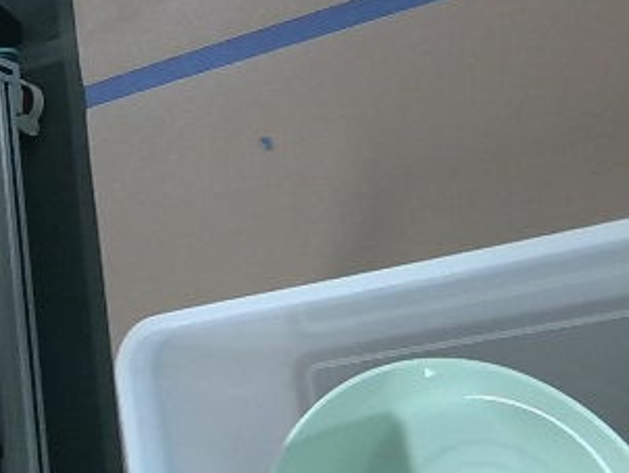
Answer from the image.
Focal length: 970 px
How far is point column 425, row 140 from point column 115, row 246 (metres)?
About 0.130 m.
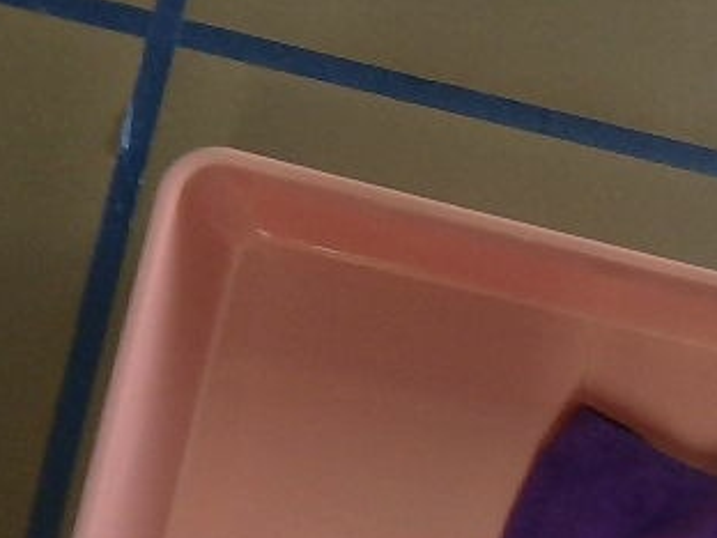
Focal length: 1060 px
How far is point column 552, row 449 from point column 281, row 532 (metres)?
About 0.098 m.
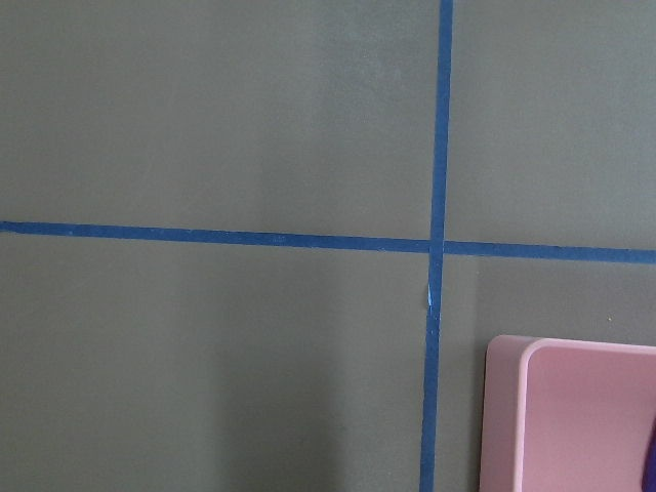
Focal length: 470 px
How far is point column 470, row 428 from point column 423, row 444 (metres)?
About 0.037 m.
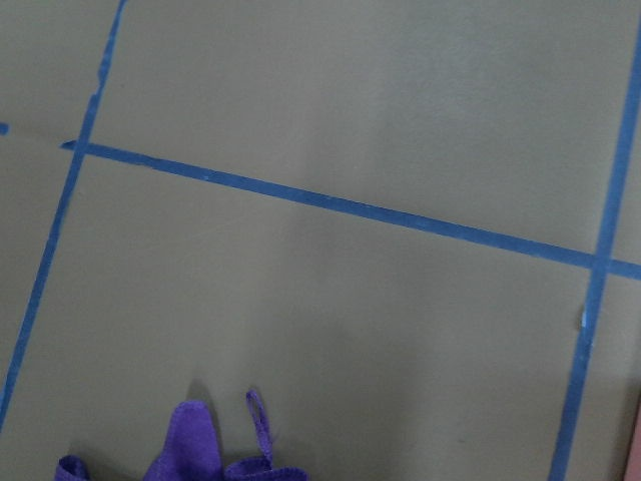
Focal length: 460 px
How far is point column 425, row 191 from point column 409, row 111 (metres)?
About 0.061 m.
